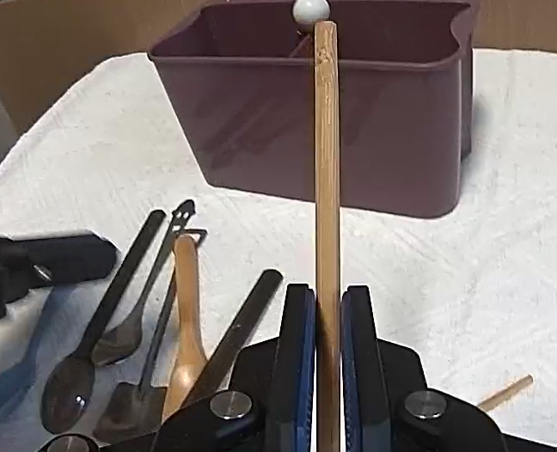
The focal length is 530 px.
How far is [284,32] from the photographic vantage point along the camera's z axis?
12.95 inches

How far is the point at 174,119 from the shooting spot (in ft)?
1.445

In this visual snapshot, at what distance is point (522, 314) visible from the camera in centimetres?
23.8

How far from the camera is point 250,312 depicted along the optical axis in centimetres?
28.1

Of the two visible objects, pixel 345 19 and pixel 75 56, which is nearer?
pixel 345 19

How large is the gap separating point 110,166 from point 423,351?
28.9 centimetres

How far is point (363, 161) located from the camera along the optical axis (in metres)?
0.286

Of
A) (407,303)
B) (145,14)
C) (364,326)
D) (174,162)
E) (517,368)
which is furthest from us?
(145,14)

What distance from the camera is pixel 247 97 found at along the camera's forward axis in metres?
0.287

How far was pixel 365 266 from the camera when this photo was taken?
0.287 meters

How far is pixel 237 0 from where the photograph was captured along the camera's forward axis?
0.338 metres

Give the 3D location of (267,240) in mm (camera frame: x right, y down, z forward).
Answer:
(-7, 9, 320)

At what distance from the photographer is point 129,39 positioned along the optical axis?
57.6 cm

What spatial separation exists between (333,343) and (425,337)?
143 millimetres

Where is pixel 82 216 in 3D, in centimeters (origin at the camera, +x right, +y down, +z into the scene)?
(-14.7, -0.4, 37.7)

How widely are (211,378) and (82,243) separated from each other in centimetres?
9.3

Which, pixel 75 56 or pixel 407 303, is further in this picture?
pixel 75 56

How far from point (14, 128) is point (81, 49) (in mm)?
288

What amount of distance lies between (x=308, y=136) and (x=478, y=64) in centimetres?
19.9

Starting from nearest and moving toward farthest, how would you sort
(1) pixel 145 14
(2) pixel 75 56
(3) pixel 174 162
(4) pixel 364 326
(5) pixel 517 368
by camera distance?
(4) pixel 364 326 < (5) pixel 517 368 < (3) pixel 174 162 < (1) pixel 145 14 < (2) pixel 75 56

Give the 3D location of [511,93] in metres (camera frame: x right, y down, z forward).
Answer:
(0.174, -0.097, 0.361)

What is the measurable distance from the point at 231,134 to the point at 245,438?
0.256 meters

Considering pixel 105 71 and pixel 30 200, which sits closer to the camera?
pixel 30 200
